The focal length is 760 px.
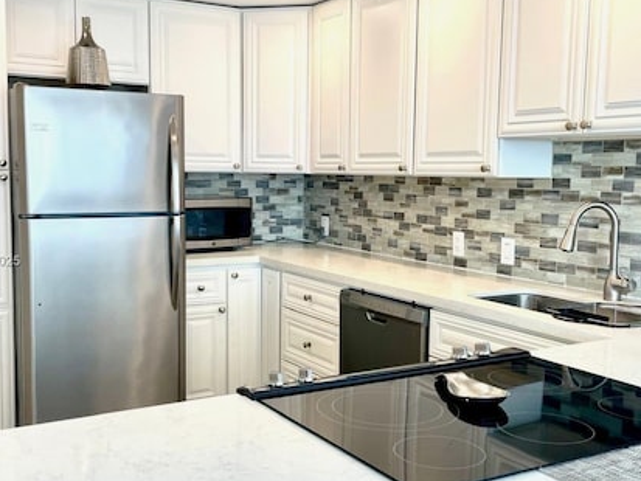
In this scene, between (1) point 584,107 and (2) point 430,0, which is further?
(2) point 430,0

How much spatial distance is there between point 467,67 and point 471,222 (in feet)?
2.38

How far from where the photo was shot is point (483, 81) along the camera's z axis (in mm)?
2943

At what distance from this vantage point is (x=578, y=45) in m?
2.53

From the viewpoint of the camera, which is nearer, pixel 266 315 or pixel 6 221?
pixel 6 221

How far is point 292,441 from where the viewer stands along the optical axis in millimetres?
1217

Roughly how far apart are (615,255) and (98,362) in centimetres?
209

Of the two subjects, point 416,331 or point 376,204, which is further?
point 376,204

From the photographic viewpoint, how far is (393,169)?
3465 millimetres

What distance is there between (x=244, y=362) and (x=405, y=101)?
1.53 metres

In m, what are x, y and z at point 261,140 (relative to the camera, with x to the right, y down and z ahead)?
(-0.32, -0.54, 4.11)

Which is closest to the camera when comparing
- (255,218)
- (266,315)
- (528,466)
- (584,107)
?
(528,466)

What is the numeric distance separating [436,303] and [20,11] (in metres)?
2.28

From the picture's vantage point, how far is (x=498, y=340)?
2.47 meters

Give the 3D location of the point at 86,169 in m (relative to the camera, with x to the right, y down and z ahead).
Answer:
(-0.97, -0.29, 3.14)

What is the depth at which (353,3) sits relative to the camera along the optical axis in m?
3.72

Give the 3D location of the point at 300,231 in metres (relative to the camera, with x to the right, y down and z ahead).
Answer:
(-0.12, -0.05, 4.69)

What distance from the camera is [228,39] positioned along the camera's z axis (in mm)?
4027

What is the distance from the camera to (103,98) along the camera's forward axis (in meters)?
3.16

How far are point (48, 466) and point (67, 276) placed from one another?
2.14 m

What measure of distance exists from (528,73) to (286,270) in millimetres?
1504

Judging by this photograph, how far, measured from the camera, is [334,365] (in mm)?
3339

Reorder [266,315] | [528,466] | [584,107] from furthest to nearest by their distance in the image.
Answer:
[266,315]
[584,107]
[528,466]
